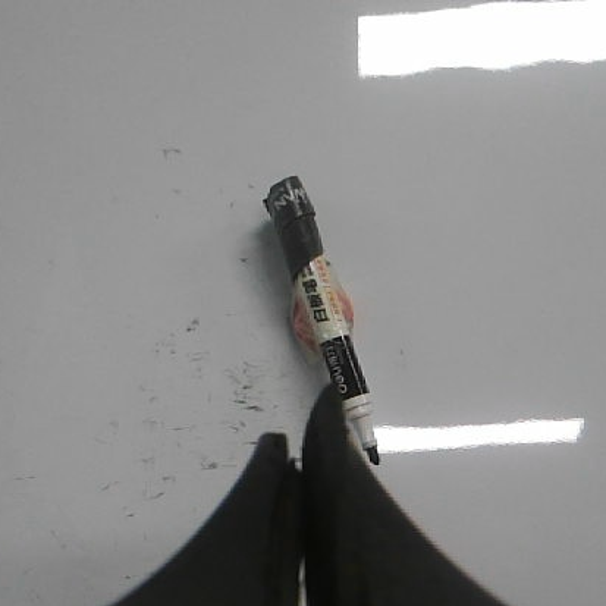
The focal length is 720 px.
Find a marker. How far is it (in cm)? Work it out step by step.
Position in the image: (322, 308)
Opposite edges: (293, 330), (352, 316)
Apparent size = √((352 - 293)² + (330 - 316)²) = 61 px
Real size ≈ 2.8 cm
Depth = focal length × real size / apparent size = 720 × 2.8 / 61 = 33.0 cm
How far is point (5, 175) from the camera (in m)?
0.364
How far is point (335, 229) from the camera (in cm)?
36.0
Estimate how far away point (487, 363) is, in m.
0.344
